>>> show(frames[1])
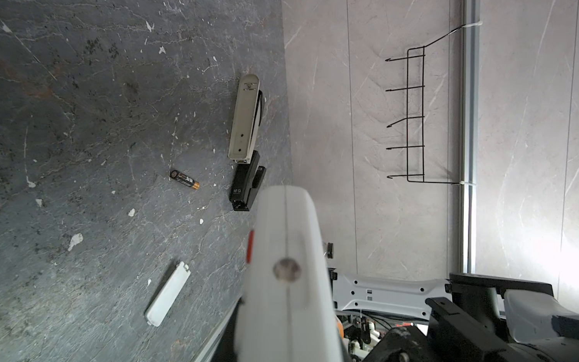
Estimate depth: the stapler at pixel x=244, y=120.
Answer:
437 mm
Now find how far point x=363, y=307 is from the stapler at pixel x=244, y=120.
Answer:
369 mm
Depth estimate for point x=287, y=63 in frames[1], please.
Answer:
787 mm
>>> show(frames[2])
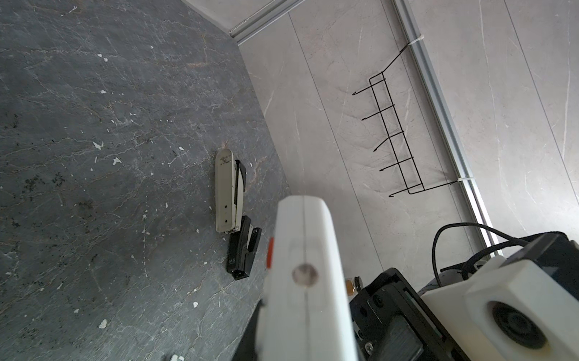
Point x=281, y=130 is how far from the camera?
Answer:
821 mm
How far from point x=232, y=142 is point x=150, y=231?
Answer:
283 mm
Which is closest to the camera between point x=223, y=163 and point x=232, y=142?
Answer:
point x=223, y=163
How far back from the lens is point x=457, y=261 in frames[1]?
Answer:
765 mm
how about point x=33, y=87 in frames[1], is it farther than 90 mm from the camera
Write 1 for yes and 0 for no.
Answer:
1
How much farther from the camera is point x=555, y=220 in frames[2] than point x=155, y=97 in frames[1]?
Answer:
323 mm
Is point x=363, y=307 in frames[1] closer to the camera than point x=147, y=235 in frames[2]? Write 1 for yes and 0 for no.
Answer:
0
